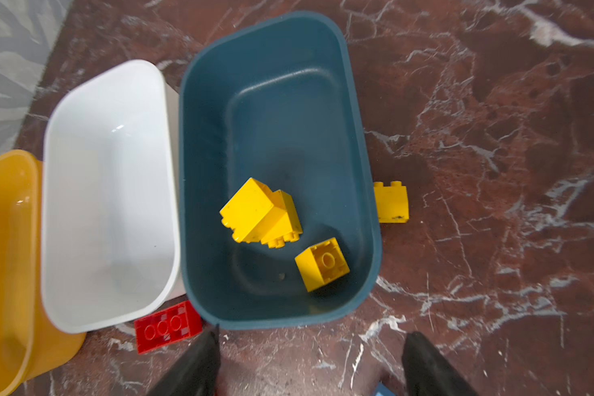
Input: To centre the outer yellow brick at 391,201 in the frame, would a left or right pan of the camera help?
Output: Right.
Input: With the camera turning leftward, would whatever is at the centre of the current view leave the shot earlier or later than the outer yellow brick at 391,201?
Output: Later.
